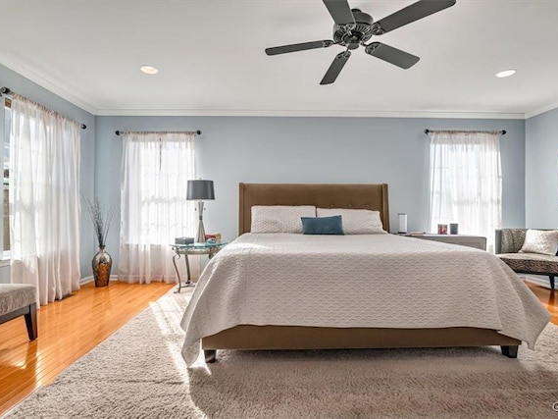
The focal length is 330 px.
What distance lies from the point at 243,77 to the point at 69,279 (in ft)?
10.2

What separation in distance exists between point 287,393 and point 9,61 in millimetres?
3814

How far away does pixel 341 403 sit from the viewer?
1.64 metres

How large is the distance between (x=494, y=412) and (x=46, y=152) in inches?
172

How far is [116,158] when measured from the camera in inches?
186

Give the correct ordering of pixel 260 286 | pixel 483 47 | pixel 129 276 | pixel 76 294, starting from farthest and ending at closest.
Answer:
pixel 129 276 > pixel 76 294 > pixel 483 47 > pixel 260 286

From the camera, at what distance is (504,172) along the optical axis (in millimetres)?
4893

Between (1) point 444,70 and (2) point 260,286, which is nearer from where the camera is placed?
(2) point 260,286

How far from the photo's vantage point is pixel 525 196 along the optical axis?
4.91 m

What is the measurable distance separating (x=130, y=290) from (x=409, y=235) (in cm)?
370

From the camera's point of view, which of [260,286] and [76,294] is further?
[76,294]

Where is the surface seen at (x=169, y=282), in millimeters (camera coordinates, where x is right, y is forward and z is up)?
(-1544, 4568, -1019)

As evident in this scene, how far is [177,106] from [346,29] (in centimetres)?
310

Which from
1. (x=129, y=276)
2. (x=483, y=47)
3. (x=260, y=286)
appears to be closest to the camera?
(x=260, y=286)

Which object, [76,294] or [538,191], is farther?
[538,191]

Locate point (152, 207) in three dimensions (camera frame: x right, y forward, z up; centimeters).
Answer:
(-181, 466, 3)

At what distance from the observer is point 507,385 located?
6.00 feet

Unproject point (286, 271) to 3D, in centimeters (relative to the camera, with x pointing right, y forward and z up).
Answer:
(5, 204, -39)

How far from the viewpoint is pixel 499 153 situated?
4836 millimetres

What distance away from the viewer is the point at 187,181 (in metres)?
4.27

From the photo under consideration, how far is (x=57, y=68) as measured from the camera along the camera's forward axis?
3.33 metres

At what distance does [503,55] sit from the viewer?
3.10 m

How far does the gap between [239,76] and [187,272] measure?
8.70ft
